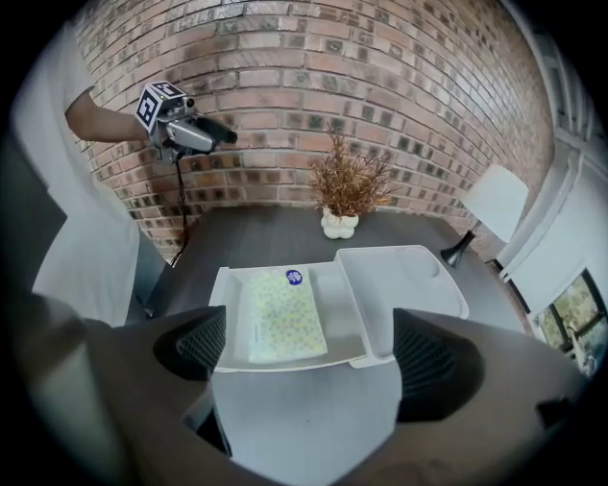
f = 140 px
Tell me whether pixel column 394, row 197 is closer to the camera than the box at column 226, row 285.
No
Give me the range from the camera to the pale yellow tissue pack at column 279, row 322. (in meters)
0.16 m
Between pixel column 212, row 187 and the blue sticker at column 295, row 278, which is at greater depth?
Pixel column 212, row 187
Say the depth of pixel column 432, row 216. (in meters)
0.65 m
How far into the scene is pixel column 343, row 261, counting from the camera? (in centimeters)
27 cm
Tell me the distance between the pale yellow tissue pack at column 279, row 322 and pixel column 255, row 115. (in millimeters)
505 mm
